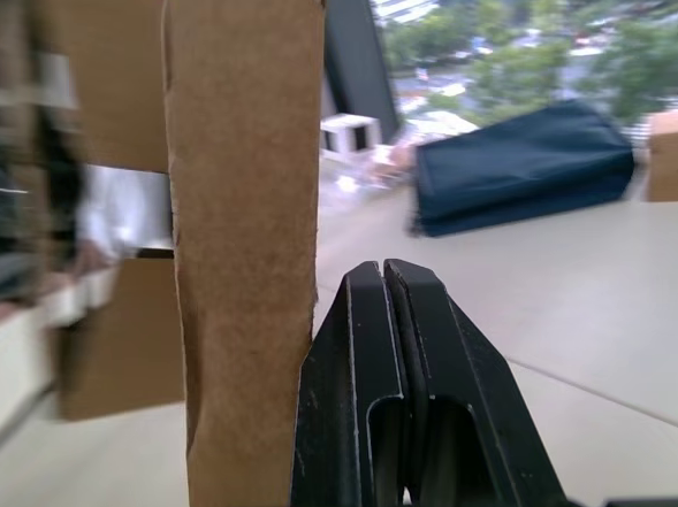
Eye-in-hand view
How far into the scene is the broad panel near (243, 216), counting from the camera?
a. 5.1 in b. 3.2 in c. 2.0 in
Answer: b
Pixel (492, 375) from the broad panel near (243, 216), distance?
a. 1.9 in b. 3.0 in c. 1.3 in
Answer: a
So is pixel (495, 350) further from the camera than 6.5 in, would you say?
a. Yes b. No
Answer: b
